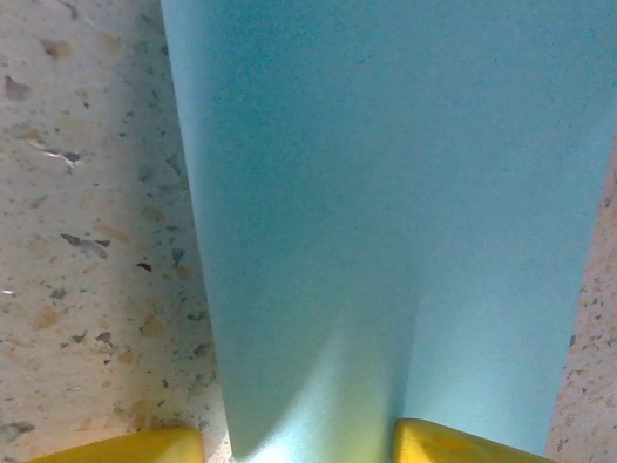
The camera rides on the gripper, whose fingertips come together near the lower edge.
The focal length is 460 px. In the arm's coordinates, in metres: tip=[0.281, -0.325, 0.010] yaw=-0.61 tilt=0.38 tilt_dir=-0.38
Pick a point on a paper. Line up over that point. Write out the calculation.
Paper: at (401, 205)
Spot straight below the gripper: (288, 441)
Error right in the picture ≈ 0.022 m
Error up in the picture ≈ 0.047 m
Picture right, in the arm's axes = (cos(yaw), sin(yaw)) = (cos(-0.61), sin(-0.61)) = (0.820, -0.573)
Picture up, in the arm's axes = (-sin(yaw), cos(yaw)) = (0.573, 0.820)
Move = error right × picture right + error up × picture up = 0.022 × (0.820, -0.573) + 0.047 × (0.573, 0.820) = (0.045, 0.026) m
Target = tip + move = (0.281, -0.325) + (0.045, 0.026) = (0.326, -0.299) m
Length of the move = √(0.045² + 0.026²) = 0.052 m
Lined up to begin with (within 0.02 m)? 0.052 ≥ 0.02, so no
